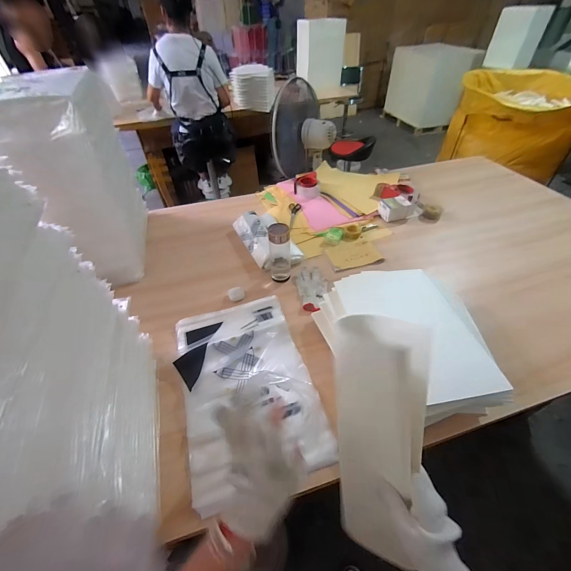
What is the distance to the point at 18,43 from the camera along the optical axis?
1.858m

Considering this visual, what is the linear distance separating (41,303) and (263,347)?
474 mm

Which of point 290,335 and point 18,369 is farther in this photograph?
point 290,335

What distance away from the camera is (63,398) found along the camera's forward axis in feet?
1.068

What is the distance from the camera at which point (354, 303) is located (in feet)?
2.351

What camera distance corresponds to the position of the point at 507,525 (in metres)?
1.089

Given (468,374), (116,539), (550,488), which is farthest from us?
(550,488)

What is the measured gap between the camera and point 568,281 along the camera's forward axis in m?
0.952

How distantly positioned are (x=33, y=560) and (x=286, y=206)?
1151 mm

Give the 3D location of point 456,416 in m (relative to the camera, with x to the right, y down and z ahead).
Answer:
(0.384, 0.297, 0.614)

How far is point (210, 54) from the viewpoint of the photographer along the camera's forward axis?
1738mm

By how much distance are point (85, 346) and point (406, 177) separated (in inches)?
56.41

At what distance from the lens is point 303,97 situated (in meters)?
1.326

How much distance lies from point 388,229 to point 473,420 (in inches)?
28.99

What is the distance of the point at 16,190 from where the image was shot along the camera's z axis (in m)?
0.363

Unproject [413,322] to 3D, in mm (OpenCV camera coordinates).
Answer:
(302, 88, 651)

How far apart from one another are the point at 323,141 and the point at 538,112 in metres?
1.340

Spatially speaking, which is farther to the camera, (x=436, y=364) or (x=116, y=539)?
(x=436, y=364)

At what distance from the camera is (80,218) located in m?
0.733

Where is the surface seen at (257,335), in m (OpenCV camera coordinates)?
(-0.075, 0.135, 0.743)

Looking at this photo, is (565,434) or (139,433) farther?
(565,434)

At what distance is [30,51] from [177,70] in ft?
3.473

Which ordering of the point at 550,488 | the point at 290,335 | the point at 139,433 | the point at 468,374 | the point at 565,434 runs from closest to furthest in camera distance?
the point at 139,433 < the point at 468,374 < the point at 290,335 < the point at 550,488 < the point at 565,434
